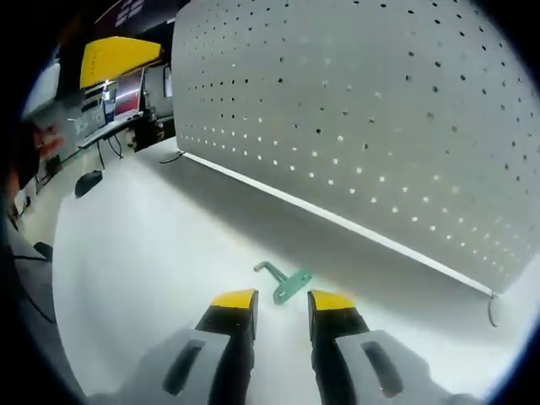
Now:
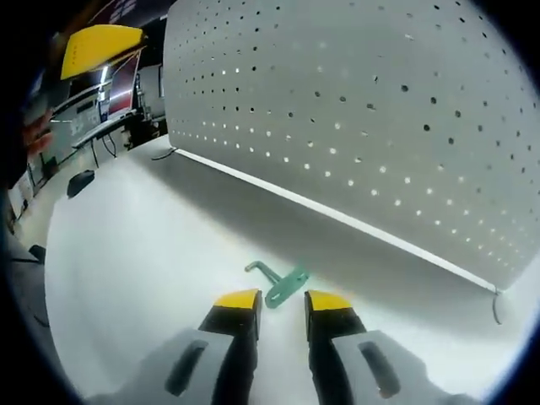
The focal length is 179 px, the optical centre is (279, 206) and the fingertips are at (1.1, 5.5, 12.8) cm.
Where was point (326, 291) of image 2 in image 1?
[328, 292]
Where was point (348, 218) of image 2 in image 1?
[350, 224]
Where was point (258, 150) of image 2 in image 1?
[266, 158]
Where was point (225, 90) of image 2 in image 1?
[234, 99]
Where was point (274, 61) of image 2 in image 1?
[281, 73]
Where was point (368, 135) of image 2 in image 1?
[368, 147]
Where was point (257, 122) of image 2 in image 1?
[265, 132]
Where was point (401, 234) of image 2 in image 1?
[400, 240]
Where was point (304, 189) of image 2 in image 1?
[308, 195]
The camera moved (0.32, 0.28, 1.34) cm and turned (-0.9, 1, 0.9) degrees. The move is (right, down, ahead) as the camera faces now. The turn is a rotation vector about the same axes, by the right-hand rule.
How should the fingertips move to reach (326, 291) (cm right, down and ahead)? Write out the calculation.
Same point in image 1: (328, 292)
Lens distortion: too large to triangulate
Depth by eye ≈ 12.8 cm
Right of the camera ≈ 3.7 cm
Down from the camera ≈ 6.9 cm
Offset = (right, down, depth) − fingertips = (3.7, 6.9, 12.8) − (1.1, 5.5, 12.8) = (2.6, 1.4, 0.0) cm
Between the fingers? maybe
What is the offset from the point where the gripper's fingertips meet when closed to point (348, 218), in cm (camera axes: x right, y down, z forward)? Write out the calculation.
Same point in image 1: (350, 224)
Lens distortion: small
Corrected for the turn = (350, 224) rotated by (0.9, -1, -0.9) degrees = (347, 220)
Disparity in y = 220 − 218 = 2 px, too small to triangulate
Depth by eye ≈ 19.2 cm
Right of the camera ≈ 7.8 cm
Down from the camera ≈ 1.4 cm
Offset = (right, down, depth) − fingertips = (7.8, 1.4, 19.2) − (1.1, 5.5, 12.8) = (6.7, -4.1, 6.4) cm
Between the fingers? no
